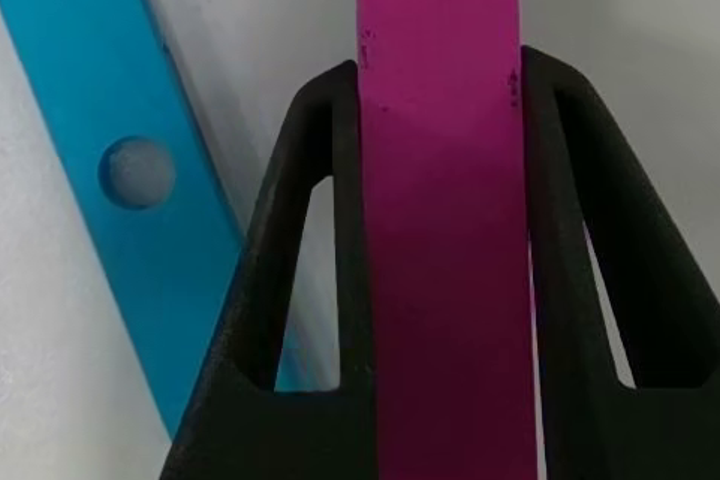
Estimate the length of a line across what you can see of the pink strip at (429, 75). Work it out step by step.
True size: about 2.0 cm
Endpoints: (358, 79), (521, 71)
Apparent size = sqrt((521 - 358)^2 + (79 - 71)^2) = 163 px
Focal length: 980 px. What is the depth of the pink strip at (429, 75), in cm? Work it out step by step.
Depth = focal length * true size / apparent size = 980 * 2.0 / 163 = 12.0 cm
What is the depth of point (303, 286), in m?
0.136
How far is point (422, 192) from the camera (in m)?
0.122
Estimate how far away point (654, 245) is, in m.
0.102
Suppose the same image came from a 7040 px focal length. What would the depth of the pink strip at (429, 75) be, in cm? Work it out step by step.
Depth = focal length * true size / apparent size = 7040 * 2.0 / 163 = 86.4 cm
